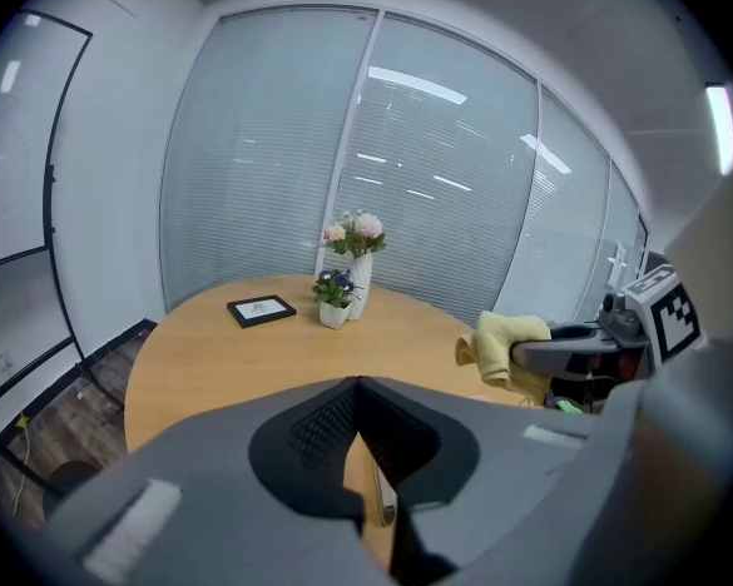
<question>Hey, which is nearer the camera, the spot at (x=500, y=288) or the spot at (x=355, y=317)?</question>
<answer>The spot at (x=355, y=317).</answer>
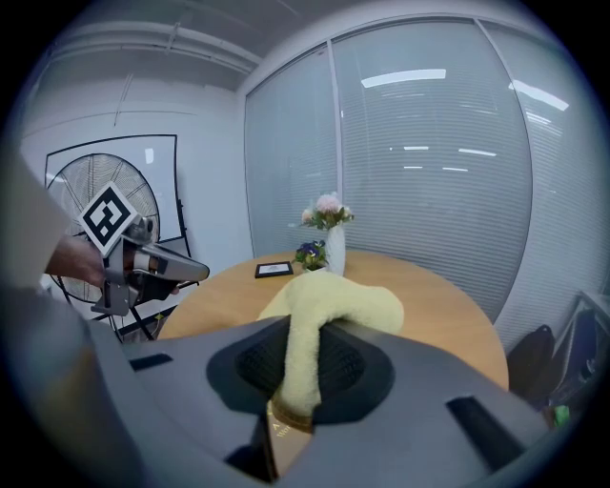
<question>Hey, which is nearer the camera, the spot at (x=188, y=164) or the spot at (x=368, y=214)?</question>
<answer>The spot at (x=368, y=214).</answer>
